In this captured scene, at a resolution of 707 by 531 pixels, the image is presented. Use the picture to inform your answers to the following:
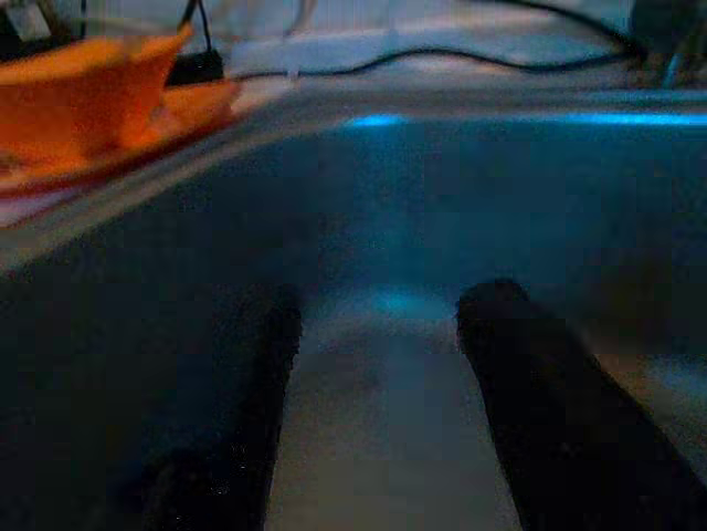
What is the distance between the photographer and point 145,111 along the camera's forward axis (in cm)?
31.2

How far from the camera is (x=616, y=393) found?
0.069 metres

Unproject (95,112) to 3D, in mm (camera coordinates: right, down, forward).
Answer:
(-164, -96, 283)

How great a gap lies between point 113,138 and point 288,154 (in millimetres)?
125

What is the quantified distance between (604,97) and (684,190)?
64 mm

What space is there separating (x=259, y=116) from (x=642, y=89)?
0.788 feet

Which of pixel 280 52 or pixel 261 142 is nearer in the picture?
pixel 261 142

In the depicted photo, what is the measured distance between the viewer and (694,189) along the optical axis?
0.219 metres

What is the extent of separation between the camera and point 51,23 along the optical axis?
1.861 feet

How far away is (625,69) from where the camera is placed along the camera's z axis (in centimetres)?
25.8

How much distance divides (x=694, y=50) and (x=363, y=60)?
22.9 centimetres

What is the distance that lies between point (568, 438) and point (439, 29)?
0.333 meters

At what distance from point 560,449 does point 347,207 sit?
260 mm

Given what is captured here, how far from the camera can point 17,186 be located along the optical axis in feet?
0.822

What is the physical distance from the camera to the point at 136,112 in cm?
30.6

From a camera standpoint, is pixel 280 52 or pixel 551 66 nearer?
pixel 551 66

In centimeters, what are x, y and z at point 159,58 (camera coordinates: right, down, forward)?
(-12.6, -13.4, 29.1)

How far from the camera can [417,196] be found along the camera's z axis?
0.981 ft

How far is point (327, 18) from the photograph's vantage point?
37.8 centimetres

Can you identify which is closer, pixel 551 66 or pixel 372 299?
pixel 551 66

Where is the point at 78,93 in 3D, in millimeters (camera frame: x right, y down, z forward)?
(-163, -101, 263)
